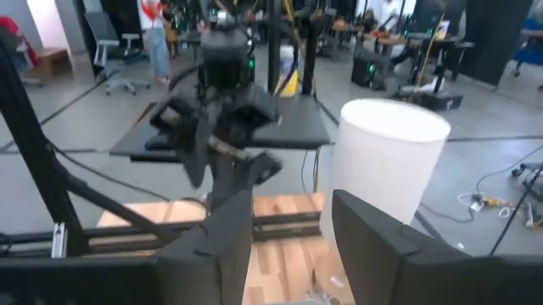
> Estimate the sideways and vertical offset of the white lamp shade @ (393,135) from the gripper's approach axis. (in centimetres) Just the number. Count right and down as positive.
[15, 5]
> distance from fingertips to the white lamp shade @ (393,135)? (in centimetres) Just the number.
29
